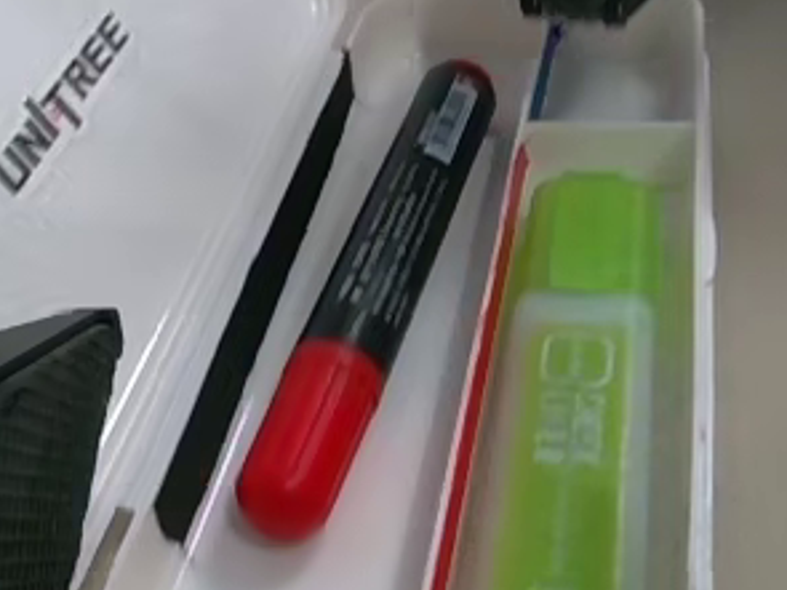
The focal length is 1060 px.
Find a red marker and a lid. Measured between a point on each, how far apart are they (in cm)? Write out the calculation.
Red marker: pixel (321, 412), depth ≈ 18.3 cm
Lid: pixel (30, 92), depth ≈ 18.3 cm
Difference in the image plane ≈ 7.5 cm
Depth difference = 18.3 - 18.3 = 0.0 cm
Straight-line distance = √(difference in the image plane² + depth difference²) = √(7.5² + 0.0²) = 7.5 cm
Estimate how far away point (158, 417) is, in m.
0.181
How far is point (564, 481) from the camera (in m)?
0.170
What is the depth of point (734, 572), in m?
0.158
